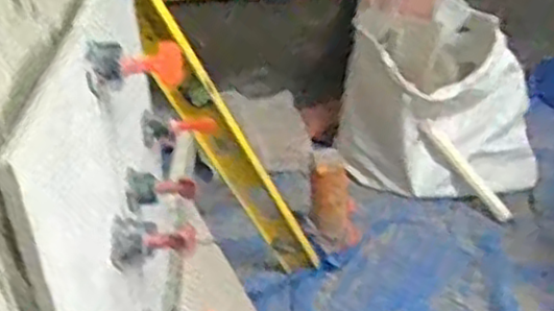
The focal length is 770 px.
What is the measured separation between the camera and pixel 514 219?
4.560 feet

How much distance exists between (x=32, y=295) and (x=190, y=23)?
4.258 ft

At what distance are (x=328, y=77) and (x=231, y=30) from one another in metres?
0.24

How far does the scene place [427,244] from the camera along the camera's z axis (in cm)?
131.0

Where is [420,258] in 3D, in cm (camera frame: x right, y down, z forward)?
(23.9, 17.0, 129.0)

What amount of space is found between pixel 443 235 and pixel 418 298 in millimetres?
148

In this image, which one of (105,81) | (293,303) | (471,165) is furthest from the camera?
(471,165)

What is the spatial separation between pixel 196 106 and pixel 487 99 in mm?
652

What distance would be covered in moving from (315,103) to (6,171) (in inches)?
50.27

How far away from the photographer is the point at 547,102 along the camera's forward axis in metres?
1.55

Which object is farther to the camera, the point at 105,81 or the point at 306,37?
the point at 306,37

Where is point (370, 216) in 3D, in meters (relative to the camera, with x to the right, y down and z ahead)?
(0.161, 0.104, 1.335)

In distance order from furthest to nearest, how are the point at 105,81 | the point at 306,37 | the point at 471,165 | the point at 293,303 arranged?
the point at 306,37, the point at 471,165, the point at 293,303, the point at 105,81

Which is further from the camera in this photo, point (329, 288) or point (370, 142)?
point (370, 142)

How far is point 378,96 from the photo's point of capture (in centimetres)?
135.7

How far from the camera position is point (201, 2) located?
5.267 ft

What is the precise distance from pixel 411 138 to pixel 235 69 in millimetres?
486

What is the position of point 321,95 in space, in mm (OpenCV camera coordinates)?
(94, -126, 1611)

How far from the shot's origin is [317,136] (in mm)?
1626

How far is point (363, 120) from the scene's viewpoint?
1415 mm

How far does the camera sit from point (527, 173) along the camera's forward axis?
1395mm

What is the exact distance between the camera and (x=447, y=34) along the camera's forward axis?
1433 millimetres
